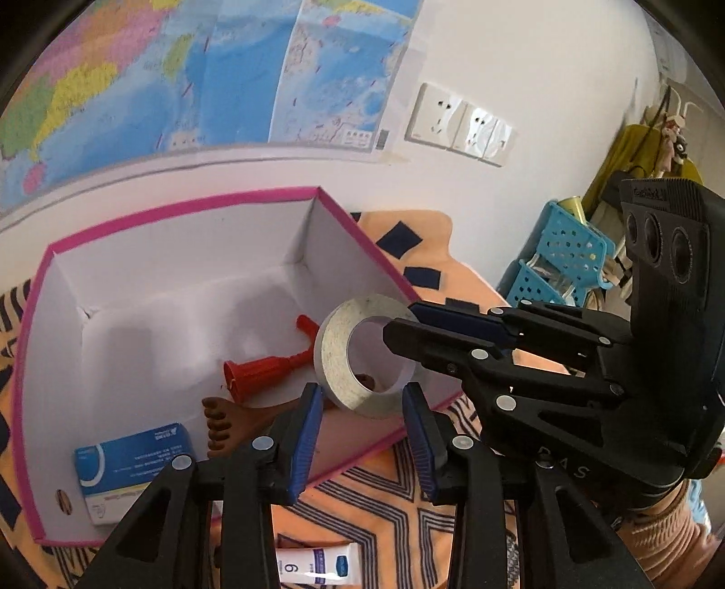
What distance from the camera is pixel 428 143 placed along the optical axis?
0.327m

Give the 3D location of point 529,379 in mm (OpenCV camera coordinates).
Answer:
(59, 22, 85)

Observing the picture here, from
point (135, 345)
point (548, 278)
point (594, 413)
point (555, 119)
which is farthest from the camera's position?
point (548, 278)

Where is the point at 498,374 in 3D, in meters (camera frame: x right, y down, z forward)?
(0.048, 0.020, 0.090)

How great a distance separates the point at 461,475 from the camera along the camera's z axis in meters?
0.067

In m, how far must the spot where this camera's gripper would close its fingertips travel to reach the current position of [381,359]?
0.115

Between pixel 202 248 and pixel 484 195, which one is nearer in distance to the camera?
pixel 202 248

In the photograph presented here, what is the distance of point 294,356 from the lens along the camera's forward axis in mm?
237

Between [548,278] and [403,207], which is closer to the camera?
[403,207]

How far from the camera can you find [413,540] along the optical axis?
0.552ft

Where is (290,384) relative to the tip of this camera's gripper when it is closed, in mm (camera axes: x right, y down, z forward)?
(-64, 23, 104)

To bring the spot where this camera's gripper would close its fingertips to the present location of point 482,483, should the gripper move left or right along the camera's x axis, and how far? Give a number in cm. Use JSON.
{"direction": "right", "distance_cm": 3.1}

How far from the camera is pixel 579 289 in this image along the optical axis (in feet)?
2.673

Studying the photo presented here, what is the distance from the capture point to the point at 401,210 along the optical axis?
39.5cm

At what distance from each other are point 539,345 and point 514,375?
0.055m

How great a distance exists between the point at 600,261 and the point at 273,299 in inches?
30.79

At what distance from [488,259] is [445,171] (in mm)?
359

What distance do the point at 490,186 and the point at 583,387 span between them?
50.3 cm

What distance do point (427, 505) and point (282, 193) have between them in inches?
12.28

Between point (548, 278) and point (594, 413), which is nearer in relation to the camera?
point (594, 413)

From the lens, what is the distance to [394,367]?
23.2cm

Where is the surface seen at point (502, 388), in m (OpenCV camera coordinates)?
(0.050, 0.025, 0.089)

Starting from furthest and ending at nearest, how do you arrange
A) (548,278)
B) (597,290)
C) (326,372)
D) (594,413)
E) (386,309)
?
(597,290) > (548,278) > (386,309) > (326,372) > (594,413)

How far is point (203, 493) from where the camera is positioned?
61mm

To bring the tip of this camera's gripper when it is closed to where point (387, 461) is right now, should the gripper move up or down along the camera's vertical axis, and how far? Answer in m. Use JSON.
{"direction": "down", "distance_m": 0.085}

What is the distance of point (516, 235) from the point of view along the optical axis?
0.659 metres

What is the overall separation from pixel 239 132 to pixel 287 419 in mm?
268
